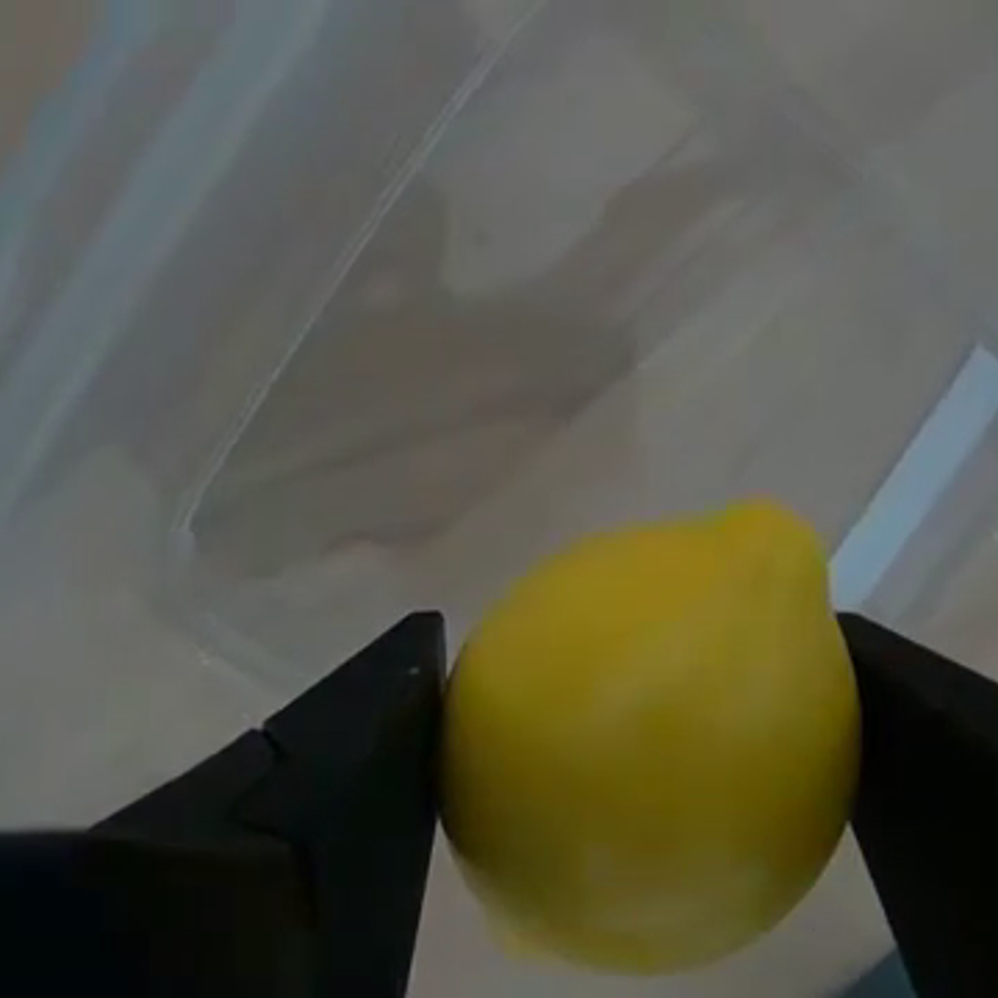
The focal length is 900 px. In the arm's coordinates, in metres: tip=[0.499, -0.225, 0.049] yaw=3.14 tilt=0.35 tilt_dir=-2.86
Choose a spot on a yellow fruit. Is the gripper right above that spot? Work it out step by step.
Yellow fruit: at (652, 736)
Going straight down, the gripper lands at: (638, 664)
Error right in the image ≈ -0.009 m
Error up in the image ≈ 0.005 m, ignoring height (the point only appears below the landing spot because of the viewpoint)
Image right, in the arm's axes = (cos(yaw), sin(yaw)) = (cos(3.14), sin(3.14)) = (-1.000, 0.002)
Image up, in the arm's axes = (-sin(yaw), cos(yaw)) = (-0.002, -1.000)
Move = error right · image right + error up · image up = -0.009 · (-1.000, 0.002) + 0.005 · (-0.002, -1.000) = (0.009, -0.005) m
Target = tip + move = (0.499, -0.225) + (0.009, -0.005) = (0.508, -0.230) m
Distance to move = √(0.009² + (-0.005)²) = 0.010 m
Lined up (within 0.02 m)? 0.010 < 0.02, so yes
